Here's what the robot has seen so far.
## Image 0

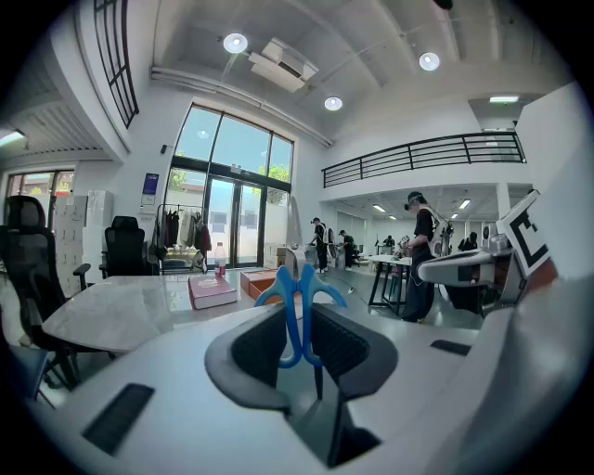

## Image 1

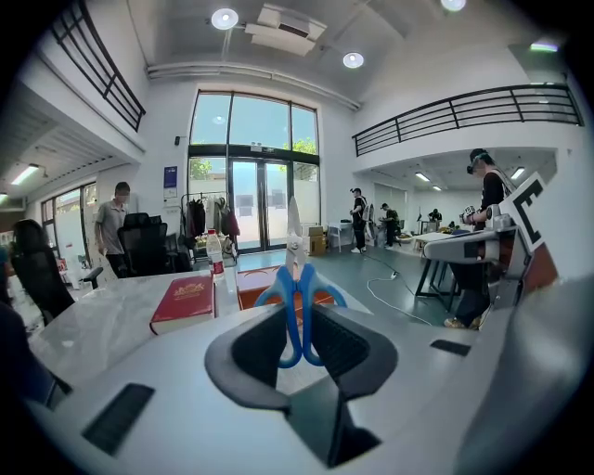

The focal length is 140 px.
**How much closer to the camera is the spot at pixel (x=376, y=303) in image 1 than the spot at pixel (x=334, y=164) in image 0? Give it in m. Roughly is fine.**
3.3 m

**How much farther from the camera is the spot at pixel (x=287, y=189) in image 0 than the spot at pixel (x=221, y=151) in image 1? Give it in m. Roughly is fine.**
1.7 m

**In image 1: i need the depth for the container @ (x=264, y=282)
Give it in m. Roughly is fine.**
0.4 m

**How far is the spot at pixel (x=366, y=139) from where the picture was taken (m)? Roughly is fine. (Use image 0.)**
3.7 m

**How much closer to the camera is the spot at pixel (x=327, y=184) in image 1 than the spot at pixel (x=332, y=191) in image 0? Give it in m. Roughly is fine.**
0.8 m

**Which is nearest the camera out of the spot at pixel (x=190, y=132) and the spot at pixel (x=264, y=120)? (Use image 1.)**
the spot at pixel (x=190, y=132)

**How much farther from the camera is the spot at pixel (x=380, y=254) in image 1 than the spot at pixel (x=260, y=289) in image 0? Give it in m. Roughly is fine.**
2.5 m

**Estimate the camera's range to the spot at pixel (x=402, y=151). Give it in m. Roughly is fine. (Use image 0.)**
3.0 m

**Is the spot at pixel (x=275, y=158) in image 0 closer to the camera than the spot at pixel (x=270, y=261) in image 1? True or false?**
false

